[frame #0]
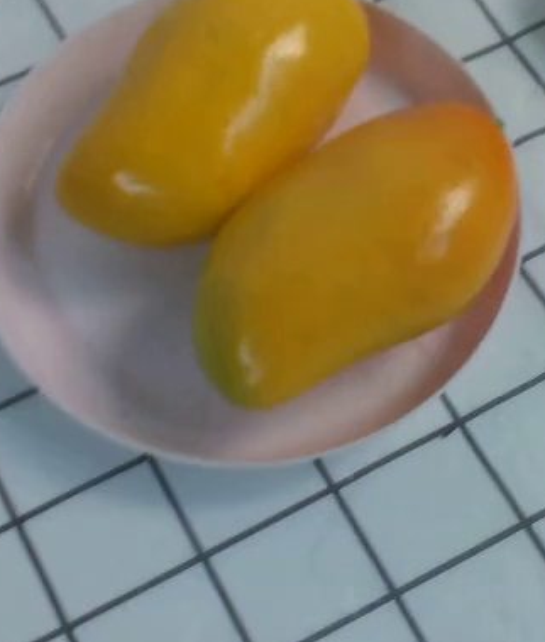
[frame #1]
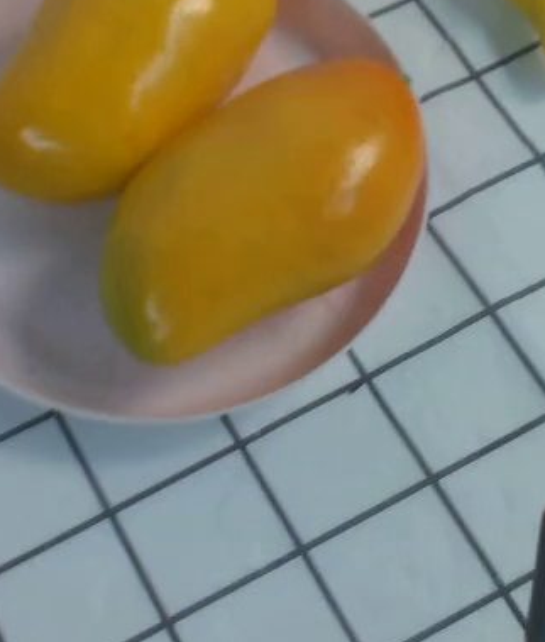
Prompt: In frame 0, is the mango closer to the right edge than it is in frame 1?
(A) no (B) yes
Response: B

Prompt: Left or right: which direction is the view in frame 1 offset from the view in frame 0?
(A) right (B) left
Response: A

